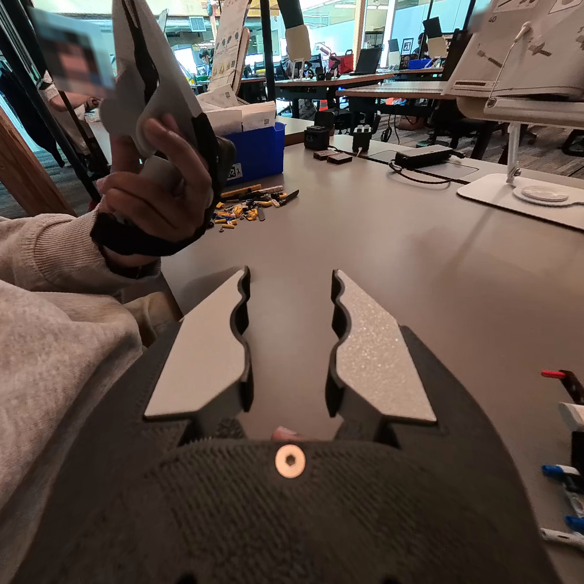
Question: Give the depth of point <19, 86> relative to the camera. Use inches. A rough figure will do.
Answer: 62 inches

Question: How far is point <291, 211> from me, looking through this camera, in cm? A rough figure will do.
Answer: 46 centimeters

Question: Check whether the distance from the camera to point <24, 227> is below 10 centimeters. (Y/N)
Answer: N

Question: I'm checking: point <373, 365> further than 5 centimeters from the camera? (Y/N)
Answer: Y

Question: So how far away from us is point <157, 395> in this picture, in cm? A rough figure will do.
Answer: 7 centimeters

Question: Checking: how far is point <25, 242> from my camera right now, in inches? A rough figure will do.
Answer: 9 inches

